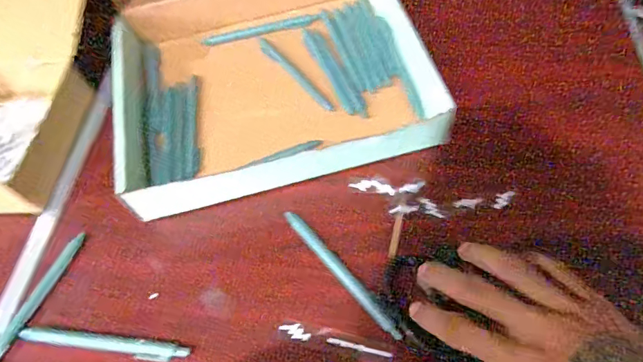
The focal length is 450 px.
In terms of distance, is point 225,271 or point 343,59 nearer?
point 225,271

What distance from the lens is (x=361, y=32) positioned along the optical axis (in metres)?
0.51

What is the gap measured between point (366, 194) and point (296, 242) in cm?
8.0

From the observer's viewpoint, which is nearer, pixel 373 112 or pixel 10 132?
pixel 373 112

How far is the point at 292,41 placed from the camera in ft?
1.72

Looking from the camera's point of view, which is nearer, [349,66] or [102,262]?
[102,262]

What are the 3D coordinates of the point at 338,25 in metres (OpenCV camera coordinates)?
(0.020, -0.181, 0.523)

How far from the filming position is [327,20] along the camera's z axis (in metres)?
0.53

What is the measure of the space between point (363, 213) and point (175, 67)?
0.26 meters

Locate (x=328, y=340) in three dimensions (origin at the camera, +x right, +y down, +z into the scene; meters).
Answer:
(0.005, 0.127, 0.357)

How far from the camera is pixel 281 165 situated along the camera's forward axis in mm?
418

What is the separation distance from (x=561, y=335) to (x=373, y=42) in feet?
1.11

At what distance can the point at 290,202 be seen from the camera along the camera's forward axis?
1.378 ft

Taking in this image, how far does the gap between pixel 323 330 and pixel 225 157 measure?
0.629 feet

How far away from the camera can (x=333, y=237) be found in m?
0.40

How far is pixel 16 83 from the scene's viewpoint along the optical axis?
54.8 centimetres

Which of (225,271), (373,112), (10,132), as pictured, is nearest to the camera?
(225,271)

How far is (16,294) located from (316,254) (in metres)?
0.27

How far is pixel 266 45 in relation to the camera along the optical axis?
525 mm

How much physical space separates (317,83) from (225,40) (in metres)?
0.13

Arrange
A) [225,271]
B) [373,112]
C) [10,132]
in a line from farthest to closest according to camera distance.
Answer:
[10,132] > [373,112] > [225,271]

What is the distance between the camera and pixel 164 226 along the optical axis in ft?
1.38

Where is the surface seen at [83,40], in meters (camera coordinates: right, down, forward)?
(-0.253, -0.150, 0.477)
